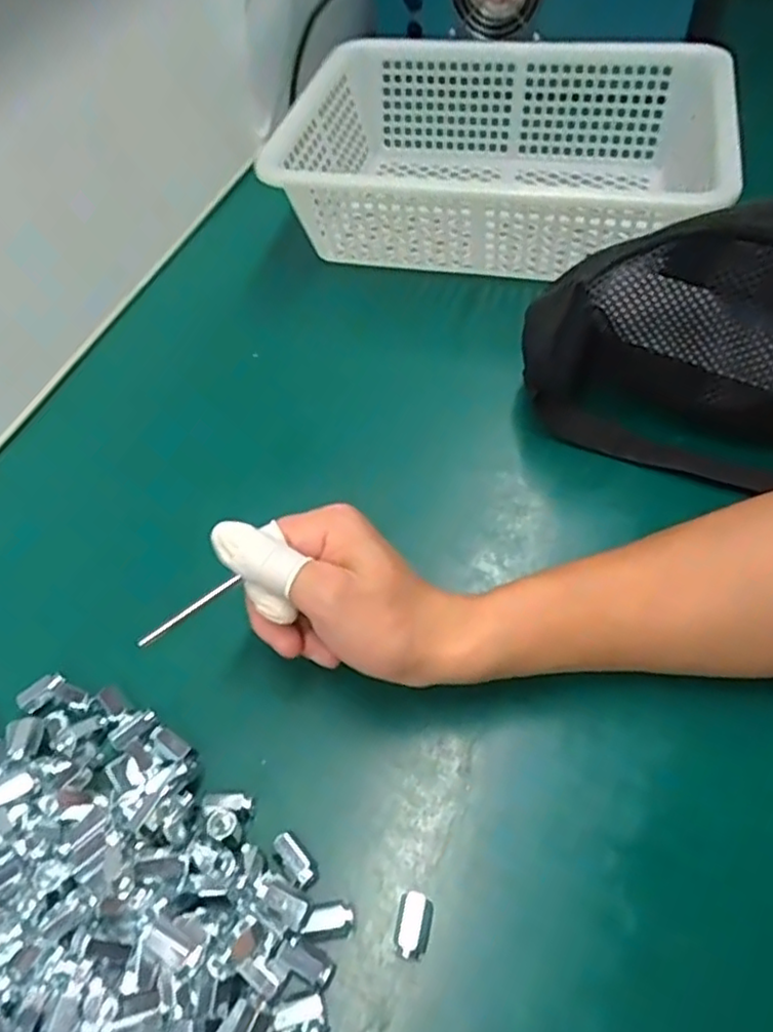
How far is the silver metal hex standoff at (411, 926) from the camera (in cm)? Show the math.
Endpoints: (419, 891), (407, 960)
Real size ≈ 2.8 cm
Size in the image = √((419 - 407)² + (960 - 891)²) = 70 px
Focal length ≈ 680 px
Depth = focal length · real size / size in the image = 680 · 2.8 / 70 = 27.2 cm
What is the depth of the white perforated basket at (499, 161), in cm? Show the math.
Endpoints: (254, 167), (744, 173)
Real size ≈ 38.0 cm
Size in the image = √((744 - 254)² + (173 - 167)²) = 490 px
Depth = focal length · real size / size in the image = 680 · 38.0 / 490 = 52.7 cm
